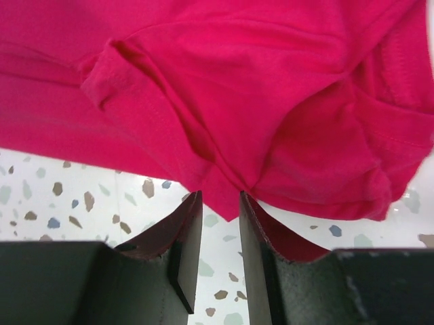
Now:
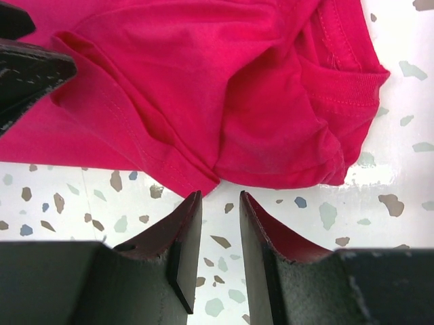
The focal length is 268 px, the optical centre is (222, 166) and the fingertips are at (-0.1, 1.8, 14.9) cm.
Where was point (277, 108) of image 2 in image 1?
[326, 138]
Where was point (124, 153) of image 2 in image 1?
[162, 163]
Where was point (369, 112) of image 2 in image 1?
[422, 152]
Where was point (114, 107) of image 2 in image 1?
[158, 118]
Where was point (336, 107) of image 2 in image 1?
[388, 144]
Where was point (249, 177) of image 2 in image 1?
[288, 202]
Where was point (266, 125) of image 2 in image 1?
[315, 155]
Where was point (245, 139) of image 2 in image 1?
[292, 167]
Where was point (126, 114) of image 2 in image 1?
[170, 126]
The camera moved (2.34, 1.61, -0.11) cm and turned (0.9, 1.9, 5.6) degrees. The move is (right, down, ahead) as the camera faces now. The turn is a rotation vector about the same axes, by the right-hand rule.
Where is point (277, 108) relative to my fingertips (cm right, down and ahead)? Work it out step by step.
In image 1: (326, 138)
Lens distortion: small
Without the rotation = (326, 138) rotated by (-0.9, -1.9, -5.6) degrees = (313, 133)
Shift in x = 313 - 277 = 36 px
Pixels from centre = 313 - 222 = 91 px
Depth = (focal length · move right - pixels from centre · move ahead) / shift = (268 · 2.34 - 91 · (-0.11)) / 36 = (627.12 - (-10.01)) / 36 = 637.13 / 36 = 17.7 cm
Right of the camera = (x - centre x) · depth / focal length = (277 - 222) · 17.7 / 268 = 3.6 cm
Down from the camera = (y - centre y) · depth / focal length = (108 - 166) · 17.7 / 268 = -3.8 cm
Offset = (right, down, depth) - fingertips = (3.6, -3.8, 17.7) - (-0.1, 1.8, 14.9) = (3.7, -5.6, 2.8) cm
Between the fingers? no
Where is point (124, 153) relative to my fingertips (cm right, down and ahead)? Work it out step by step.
In image 1: (162, 163)
Lens distortion: small
Without the rotation = (162, 163) rotated by (-0.9, -1.9, -5.6) degrees = (153, 174)
Shift in x = 153 - 124 = 29 px
Pixels from centre = 153 - 222 = -69 px
Depth = (focal length · move right - pixels from centre · move ahead) / shift = (268 · 2.34 - (-69) · (-0.11)) / 29 = (627.12 - 7.59) / 29 = 619.53 / 29 = 21.4 cm
Right of the camera = (x - centre x) · depth / focal length = (124 - 222) · 21.4 / 268 = -7.8 cm
Down from the camera = (y - centre y) · depth / focal length = (153 - 166) · 21.4 / 268 = -1.0 cm
Offset = (right, down, depth) - fingertips = (-7.8, -1.0, 21.4) - (-0.1, 1.8, 14.9) = (-7.7, -2.8, 6.5) cm
Between the fingers? no
